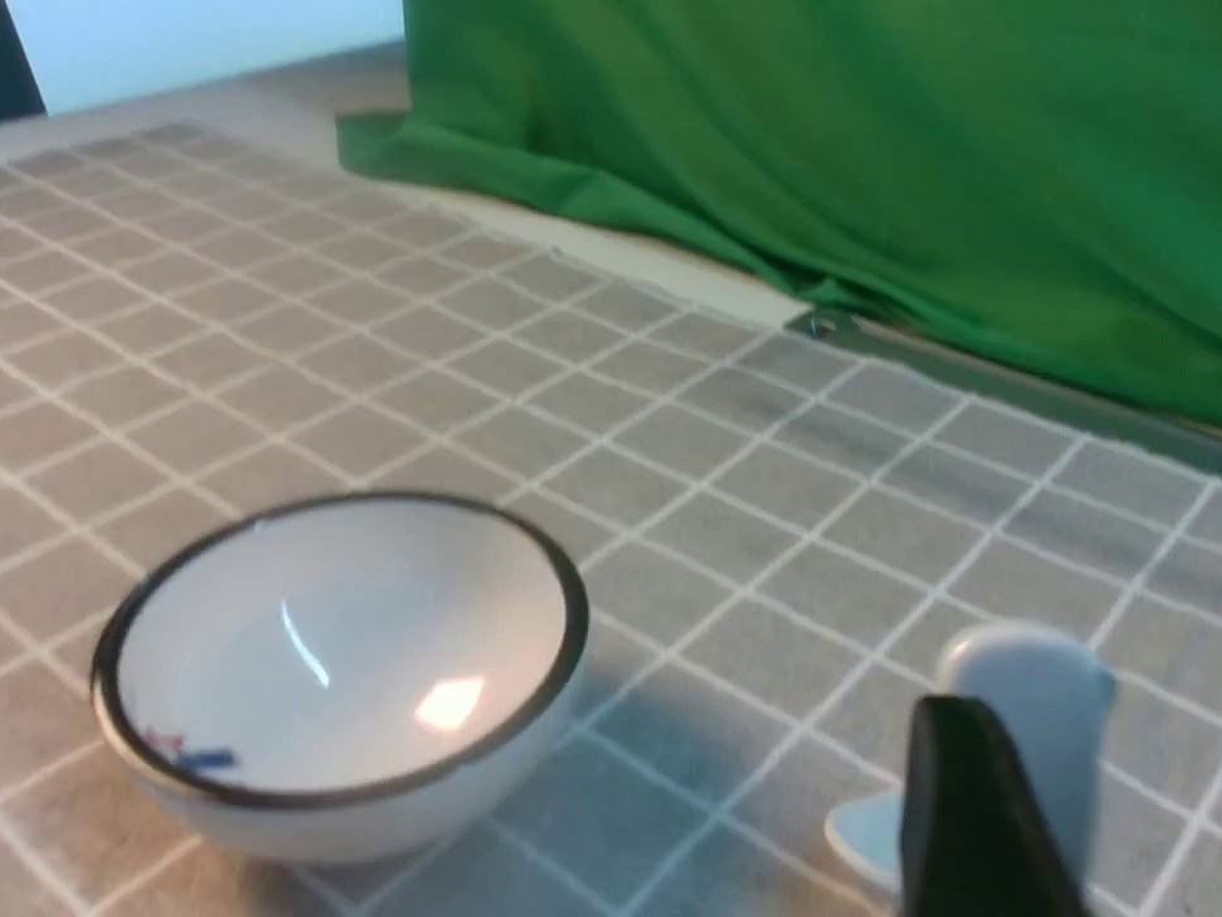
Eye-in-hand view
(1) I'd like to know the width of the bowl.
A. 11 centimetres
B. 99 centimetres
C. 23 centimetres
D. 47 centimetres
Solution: A
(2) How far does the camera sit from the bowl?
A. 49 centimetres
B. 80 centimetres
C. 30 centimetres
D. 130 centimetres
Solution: C
